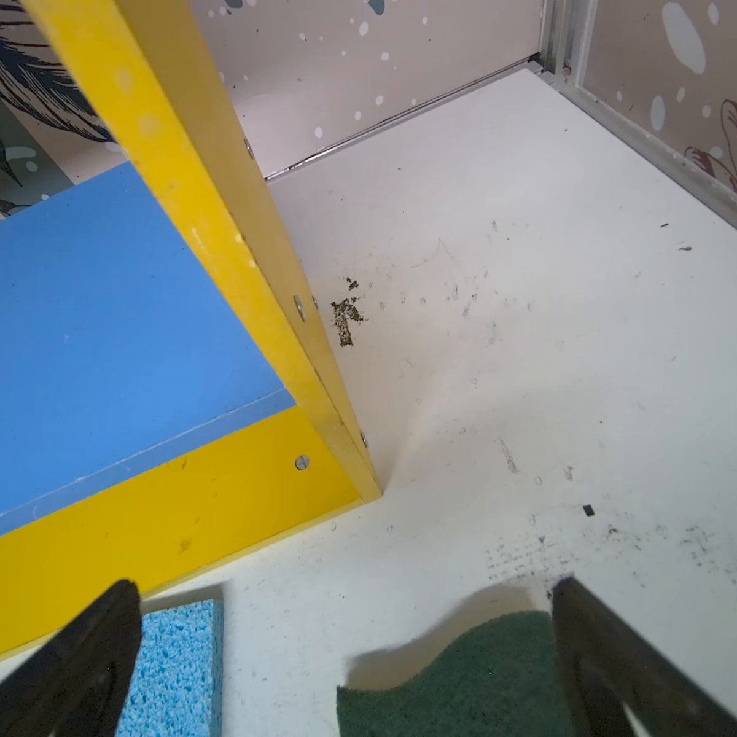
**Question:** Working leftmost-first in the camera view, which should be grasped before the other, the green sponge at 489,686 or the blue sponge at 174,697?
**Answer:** The blue sponge

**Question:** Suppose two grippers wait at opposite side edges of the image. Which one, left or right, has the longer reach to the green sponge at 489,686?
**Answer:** Left

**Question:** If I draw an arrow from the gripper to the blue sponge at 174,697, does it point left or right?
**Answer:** Left

